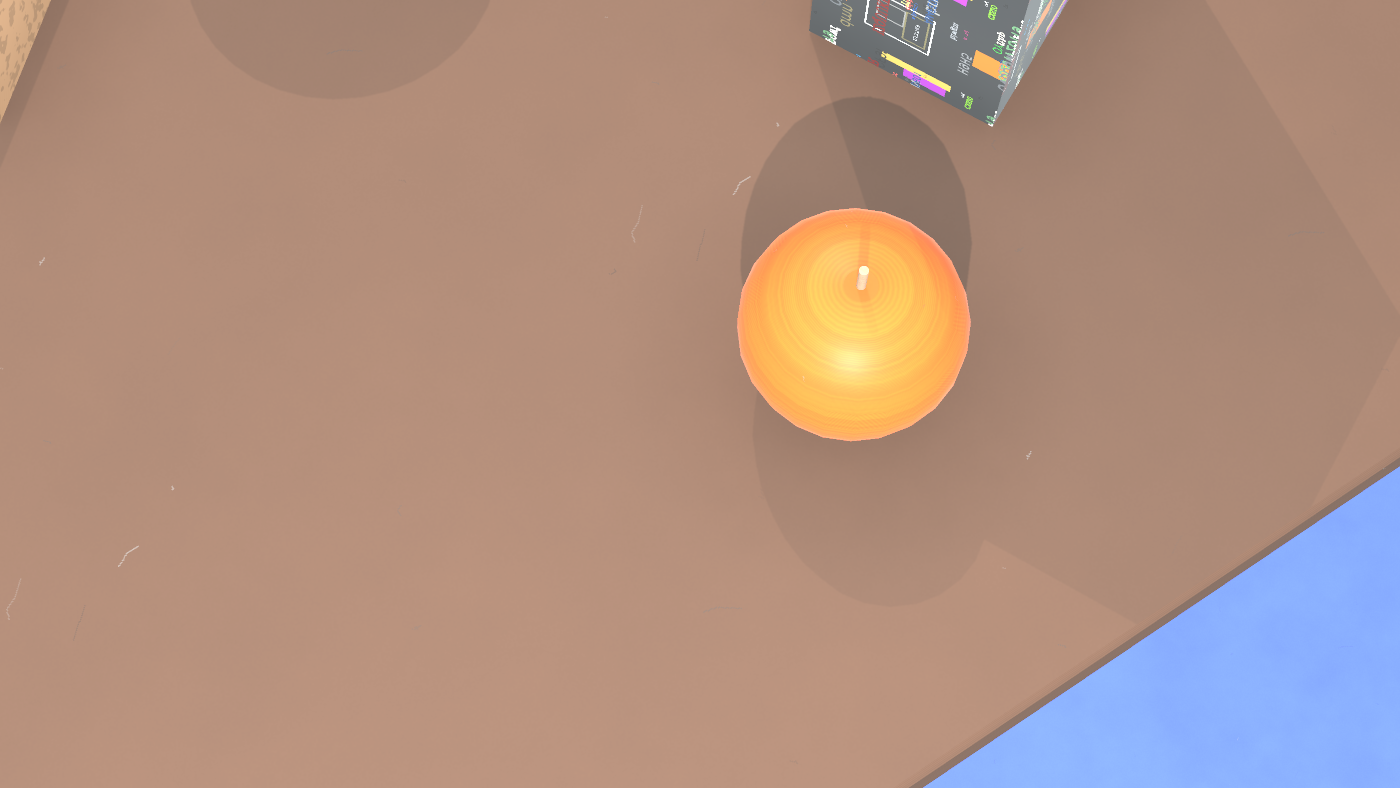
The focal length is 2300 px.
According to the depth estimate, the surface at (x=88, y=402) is 62.7 centimeters from the camera.
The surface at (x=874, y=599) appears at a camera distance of 61.1 centimeters.
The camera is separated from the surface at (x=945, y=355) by 58.7 centimeters.
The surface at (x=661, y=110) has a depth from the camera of 65.7 centimeters.
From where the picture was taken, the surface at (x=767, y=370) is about 59.0 centimeters away.
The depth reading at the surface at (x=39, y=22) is 66.2 centimeters.
